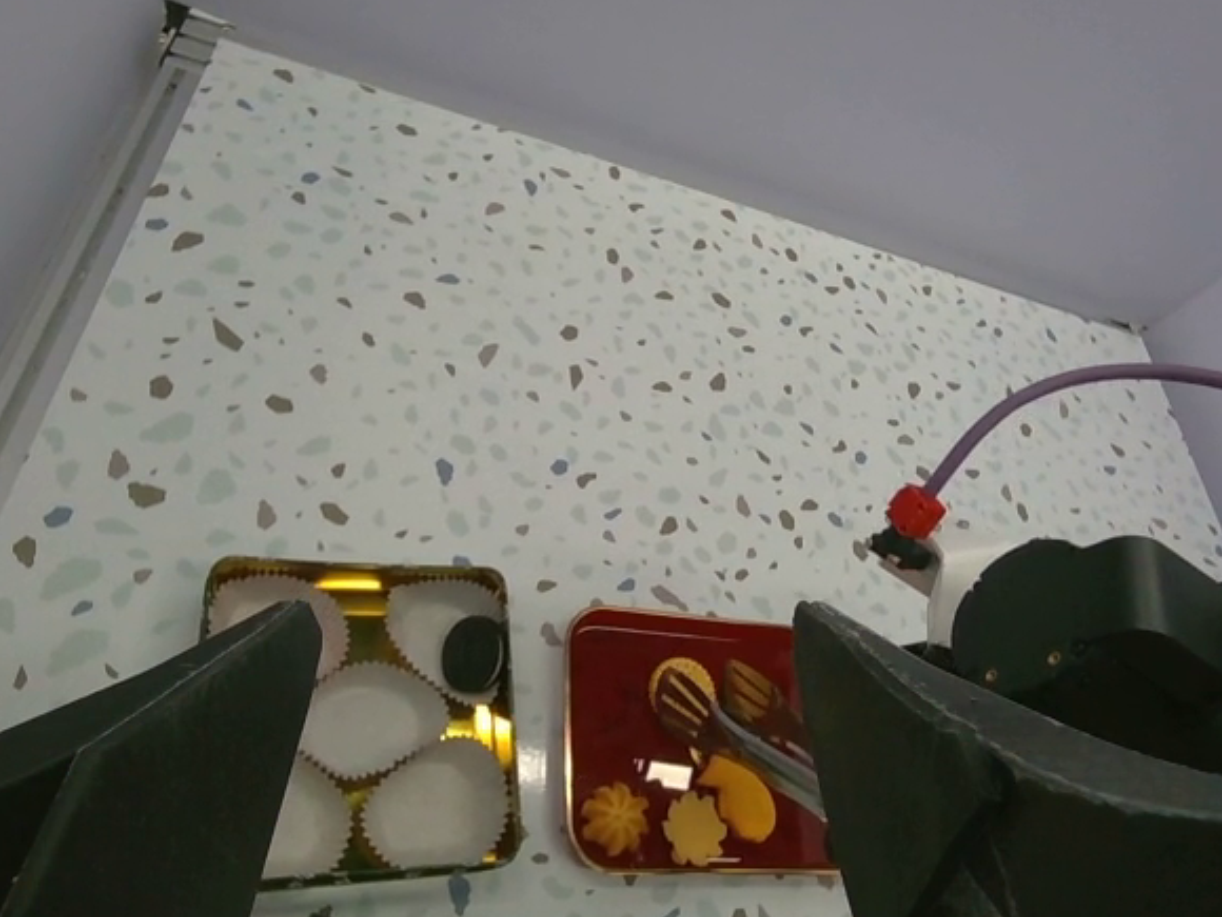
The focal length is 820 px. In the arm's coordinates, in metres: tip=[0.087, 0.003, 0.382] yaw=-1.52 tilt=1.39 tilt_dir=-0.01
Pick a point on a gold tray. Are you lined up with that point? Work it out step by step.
Gold tray: at (361, 587)
Going straight down, the gripper lands at: (358, 848)
Offset right in the image ≈ -0.019 m
Offset up in the image ≈ 0.146 m
Image right, in the arm's axes = (cos(yaw), sin(yaw)) = (cos(-1.52), sin(-1.52)) = (0.051, -0.999)
Image up, in the arm's axes = (-sin(yaw), cos(yaw)) = (0.999, 0.051)
Move = offset right × image right + offset up × image up = -0.019 × (0.051, -0.999) + 0.146 × (0.999, 0.051) = (0.145, 0.026) m
New position = tip + move = (0.087, 0.003) + (0.145, 0.026) = (0.232, 0.029) m
Length of the move = √(0.145² + 0.026²) = 0.147 m
Lined up (within 0.02 m)? 0.147 ≥ 0.02, so no
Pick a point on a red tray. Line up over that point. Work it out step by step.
Red tray: at (618, 740)
Going straight down, the gripper lands at: (358, 848)
Offset right in the image ≈ 0.157 m
Offset up in the image ≈ 0.073 m
Image right, in the arm's axes = (cos(yaw), sin(yaw)) = (cos(-1.52), sin(-1.52)) = (0.051, -0.999)
Image up, in the arm's axes = (-sin(yaw), cos(yaw)) = (0.999, 0.051)
Move = offset right × image right + offset up × image up = 0.157 × (0.051, -0.999) + 0.073 × (0.999, 0.051) = (0.081, -0.153) m
New position = tip + move = (0.087, 0.003) + (0.081, -0.153) = (0.168, -0.150) m
Length of the move = √(0.081² + (-0.153)²) = 0.173 m
Lined up already (within 0.02 m)? 0.173 ≥ 0.02, so no
